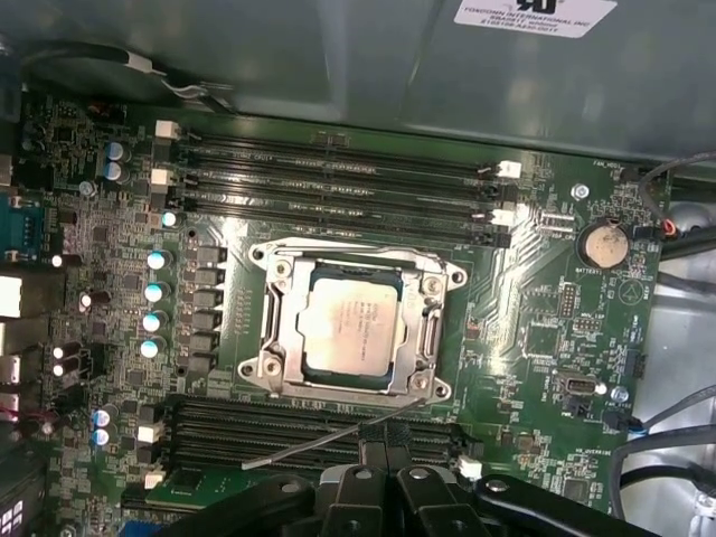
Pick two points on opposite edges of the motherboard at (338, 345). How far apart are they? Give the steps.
Real size ≈ 28.8 cm
Edge pixels: (47, 314), (638, 377)
Size in pixels = sqrt((638 - 47)^2 + (377 - 314)^2) = 594 px
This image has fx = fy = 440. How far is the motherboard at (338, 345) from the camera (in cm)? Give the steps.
Depth = focal length * real size / size in pixels = 440 * 28.8 / 594 = 21.3 cm
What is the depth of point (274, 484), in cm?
10.2
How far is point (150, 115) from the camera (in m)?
0.20
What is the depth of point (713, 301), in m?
0.23
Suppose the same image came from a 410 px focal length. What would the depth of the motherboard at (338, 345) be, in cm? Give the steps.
Depth = focal length * real size / size in pixels = 410 * 28.8 / 594 = 19.9 cm
